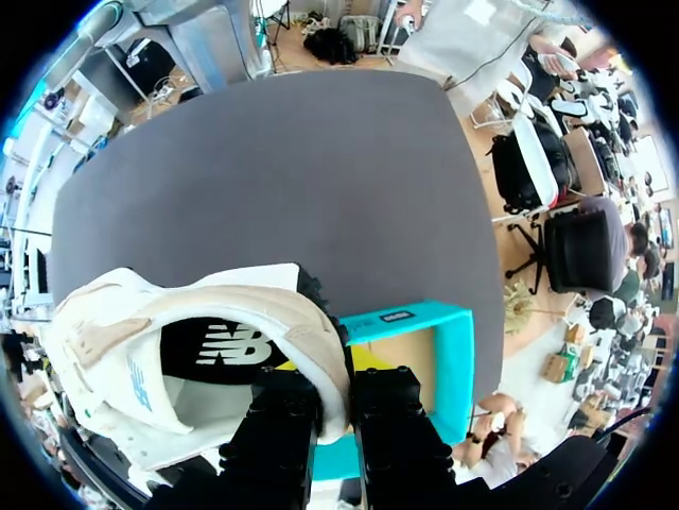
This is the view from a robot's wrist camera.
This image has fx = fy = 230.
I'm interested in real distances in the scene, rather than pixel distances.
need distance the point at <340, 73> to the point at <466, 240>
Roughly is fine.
It's about 56 cm.
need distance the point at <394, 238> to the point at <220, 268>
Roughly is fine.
It's about 36 cm.
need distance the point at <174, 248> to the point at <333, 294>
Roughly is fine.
It's about 37 cm.
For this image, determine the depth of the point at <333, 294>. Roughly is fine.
Roughly 43 cm from the viewpoint.
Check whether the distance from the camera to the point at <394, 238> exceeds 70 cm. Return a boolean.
false
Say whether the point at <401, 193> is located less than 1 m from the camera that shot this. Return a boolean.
true
